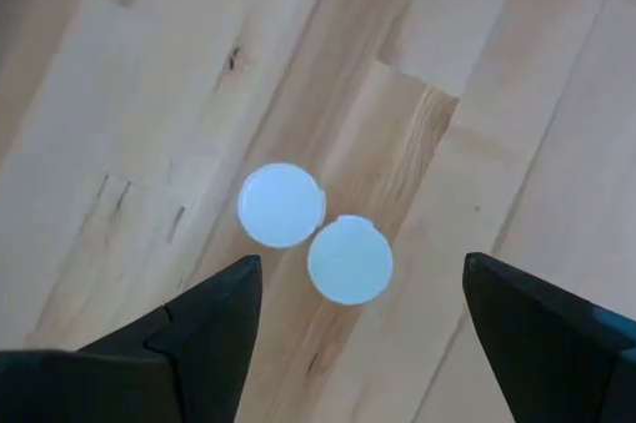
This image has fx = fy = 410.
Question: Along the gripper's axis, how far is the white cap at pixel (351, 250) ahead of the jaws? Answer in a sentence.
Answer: Along where the gripper points, the separation between its tips and the white cap at pixel (351, 250) is 1.7cm.

